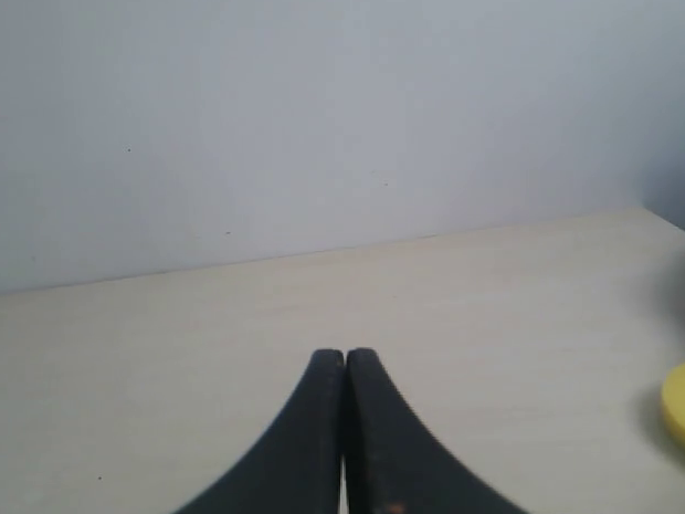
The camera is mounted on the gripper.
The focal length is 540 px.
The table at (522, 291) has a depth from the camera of 580 mm.
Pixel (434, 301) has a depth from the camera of 582 mm.
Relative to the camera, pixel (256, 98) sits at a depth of 632 mm.
